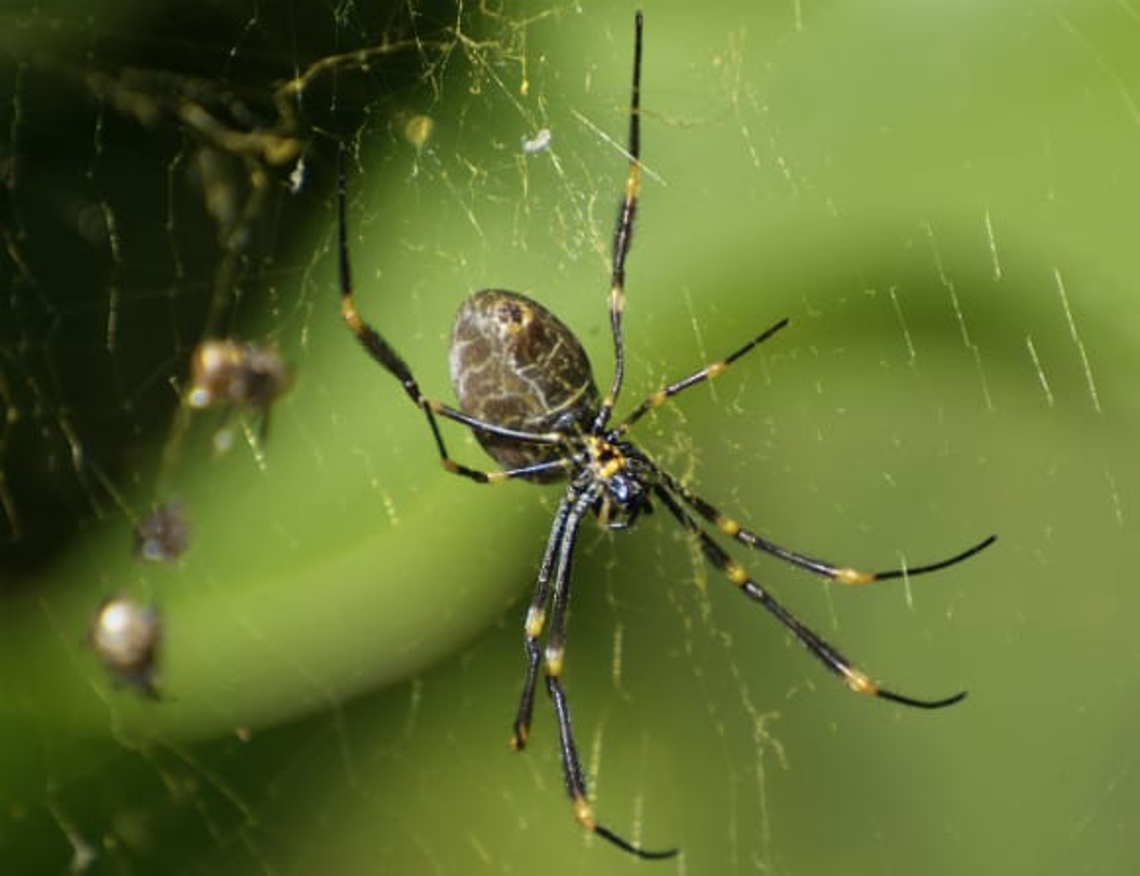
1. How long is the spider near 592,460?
About 67 mm
